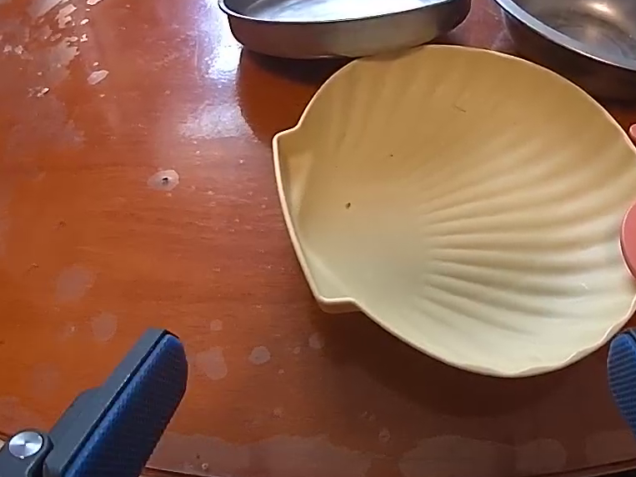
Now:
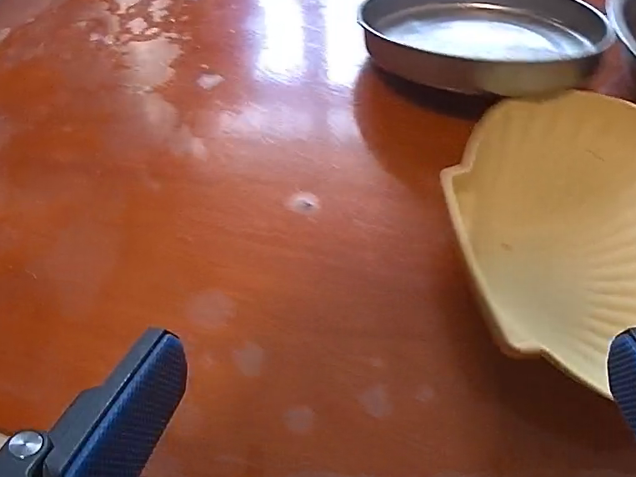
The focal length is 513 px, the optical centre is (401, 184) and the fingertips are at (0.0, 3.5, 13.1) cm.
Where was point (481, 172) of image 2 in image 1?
[321, 133]
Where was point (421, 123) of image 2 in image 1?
[285, 95]
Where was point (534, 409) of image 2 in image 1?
[384, 373]
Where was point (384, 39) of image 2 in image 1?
[241, 18]
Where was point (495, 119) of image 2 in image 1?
[338, 80]
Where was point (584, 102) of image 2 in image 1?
[440, 55]
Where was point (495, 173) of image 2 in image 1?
[338, 133]
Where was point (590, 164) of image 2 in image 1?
[450, 118]
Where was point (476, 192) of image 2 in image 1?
[313, 153]
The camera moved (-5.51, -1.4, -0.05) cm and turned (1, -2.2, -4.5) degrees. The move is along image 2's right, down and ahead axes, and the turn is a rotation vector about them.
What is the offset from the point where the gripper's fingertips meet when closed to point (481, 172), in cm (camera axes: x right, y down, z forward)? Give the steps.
In image 1: (321, 133)
Lens distortion: small
With the camera's turn undone = (321, 133) rotated by (-1, 2.2, 4.5) degrees = (345, 137)
Shift in x = 345 - 481 = -136 px
Pixels from centre = 345 - 401 = -56 px
Depth = (focal length · move right - pixels from centre · move ahead) / shift = (513 · (-5.51) - (-56) · (-0.05)) / (-136) = (-2826.63 - 2.8) / (-136) = -2829.43 / (-136) = 20.8 cm
Right of the camera = (x - centre x) · depth / focal length = (481 - 401) · 20.8 / 513 = 3.2 cm
Down from the camera = (y - centre y) · depth / focal length = (172 - 184) · 20.8 / 513 = -0.5 cm
From the fingertips = (right, down, depth) - fingertips = (3.2, -0.5, 20.8) - (0.0, 3.5, 13.1) = (3.2, -4.0, 7.7) cm
Would closing now pinch that exact spot? no
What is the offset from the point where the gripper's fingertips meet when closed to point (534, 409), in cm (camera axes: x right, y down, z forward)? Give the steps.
In image 1: (384, 373)
Lens distortion: too large to triangulate
Depth ≈ 16.3 cm
Right of the camera ≈ 4.7 cm
Down from the camera ≈ 7.9 cm
From the fingertips = (right, down, depth) - fingertips = (4.7, 7.9, 16.3) - (0.0, 3.5, 13.1) = (4.7, 4.4, 3.2) cm
Would closing now pinch that exact spot? no
